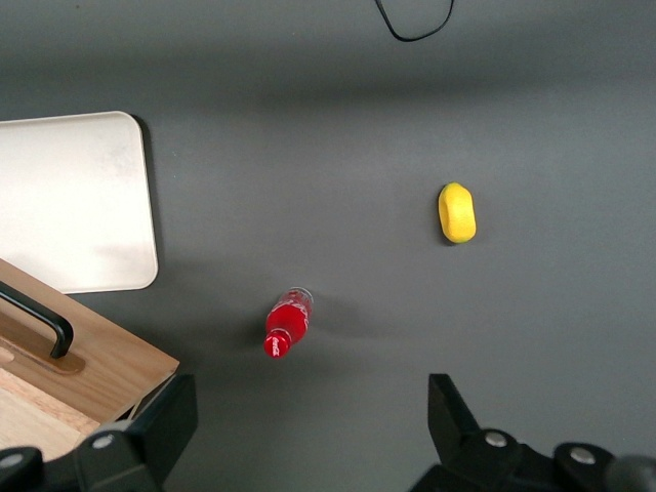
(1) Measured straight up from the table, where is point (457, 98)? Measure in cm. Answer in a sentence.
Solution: It's 0.0cm up.
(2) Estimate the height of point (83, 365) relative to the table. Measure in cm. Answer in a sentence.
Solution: Its height is 25.9cm.
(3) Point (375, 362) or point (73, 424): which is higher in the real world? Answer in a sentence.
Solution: It's point (73, 424).
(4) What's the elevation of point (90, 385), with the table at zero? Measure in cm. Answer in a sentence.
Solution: It's 27.4cm up.
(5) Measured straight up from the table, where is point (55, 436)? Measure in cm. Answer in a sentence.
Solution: Its height is 29.6cm.
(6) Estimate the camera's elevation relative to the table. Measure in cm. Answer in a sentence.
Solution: It's 60.0cm up.
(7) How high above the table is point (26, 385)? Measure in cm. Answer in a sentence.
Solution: Its height is 30.8cm.
